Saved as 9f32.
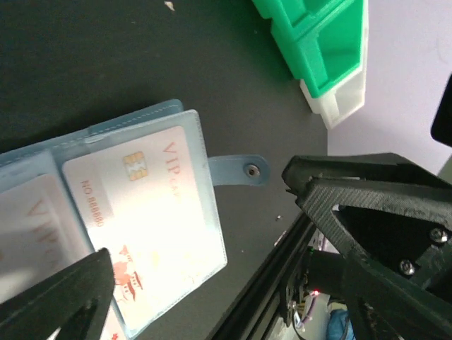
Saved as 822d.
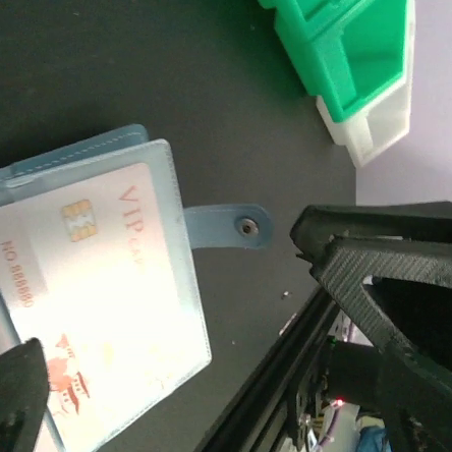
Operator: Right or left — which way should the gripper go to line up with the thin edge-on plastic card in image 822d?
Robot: Left.
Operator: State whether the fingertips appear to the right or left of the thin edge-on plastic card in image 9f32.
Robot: Right.
